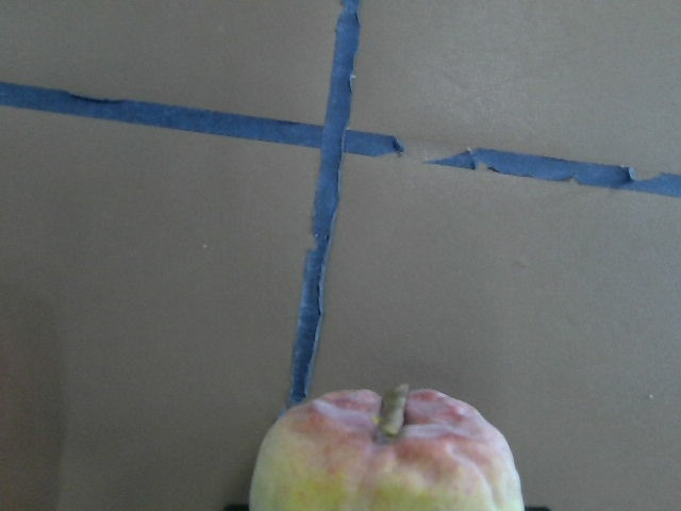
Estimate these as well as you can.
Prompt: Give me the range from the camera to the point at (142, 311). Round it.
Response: Roughly 7 in from the viewpoint.

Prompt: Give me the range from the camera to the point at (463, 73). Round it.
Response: Roughly 8 in from the viewpoint.

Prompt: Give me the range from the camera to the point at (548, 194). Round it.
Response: Roughly 8 in from the viewpoint.

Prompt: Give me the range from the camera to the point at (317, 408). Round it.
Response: Roughly 6 in from the viewpoint.

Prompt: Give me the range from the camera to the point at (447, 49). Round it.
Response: Roughly 8 in from the viewpoint.

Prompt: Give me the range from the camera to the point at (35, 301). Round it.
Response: Roughly 7 in from the viewpoint.

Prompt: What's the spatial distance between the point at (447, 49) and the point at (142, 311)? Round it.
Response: I'd say 7 in.

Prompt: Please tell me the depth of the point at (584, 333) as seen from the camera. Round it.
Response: Roughly 8 in.

